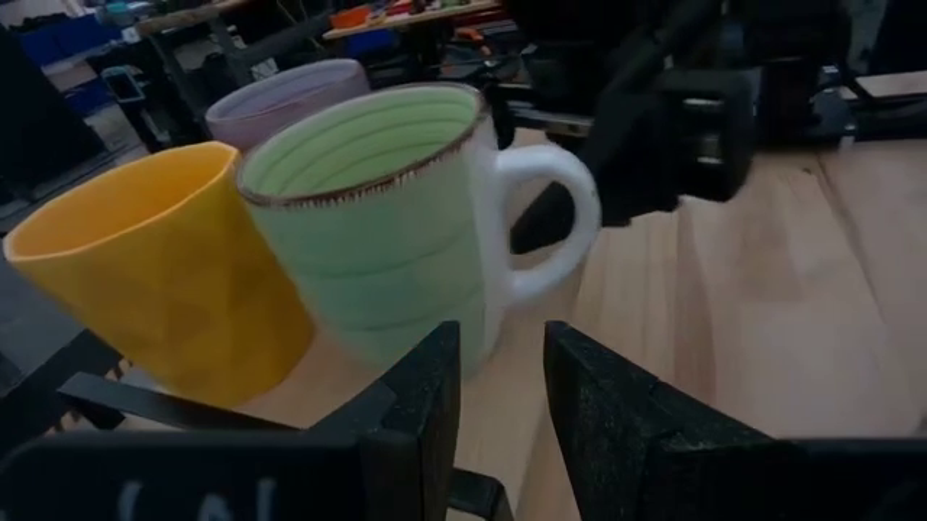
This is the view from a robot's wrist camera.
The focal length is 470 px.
delta to the ribbed pale purple mug at (x=258, y=116) (gripper frame): Left: 10.5 centimetres; up: 4.6 centimetres; forward: 12.4 centimetres.
finger alignment to the white handle: Right: 1.3 centimetres; up: 3.5 centimetres.
vertical error from the tool axis to the green mug at (x=374, y=187), wrist view: Up: 3.2 centimetres.
approach-axis distance from the jaw tips to the white handle: 6.1 centimetres.
